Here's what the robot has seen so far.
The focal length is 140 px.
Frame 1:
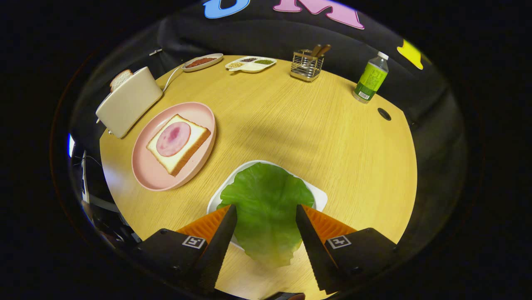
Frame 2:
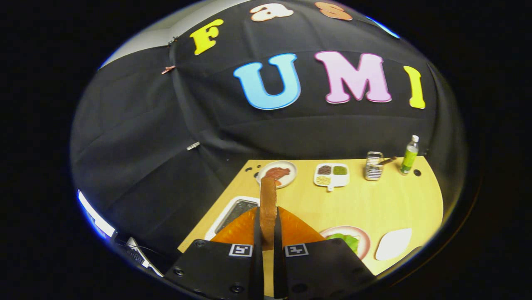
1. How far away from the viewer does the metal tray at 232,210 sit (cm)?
33.7
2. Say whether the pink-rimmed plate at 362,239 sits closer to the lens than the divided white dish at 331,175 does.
yes
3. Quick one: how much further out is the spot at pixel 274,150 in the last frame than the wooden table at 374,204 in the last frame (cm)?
45.7
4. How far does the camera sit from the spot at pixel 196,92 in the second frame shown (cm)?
71.8
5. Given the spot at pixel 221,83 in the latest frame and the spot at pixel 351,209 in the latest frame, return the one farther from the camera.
spot at pixel 221,83 in the latest frame
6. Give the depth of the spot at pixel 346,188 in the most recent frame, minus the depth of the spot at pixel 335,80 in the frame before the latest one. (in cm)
12.4
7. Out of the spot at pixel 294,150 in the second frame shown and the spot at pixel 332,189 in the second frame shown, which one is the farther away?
spot at pixel 294,150 in the second frame shown
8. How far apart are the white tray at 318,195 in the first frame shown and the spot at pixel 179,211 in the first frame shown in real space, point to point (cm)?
22.3
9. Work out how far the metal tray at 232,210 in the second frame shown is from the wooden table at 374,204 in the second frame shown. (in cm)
48.8
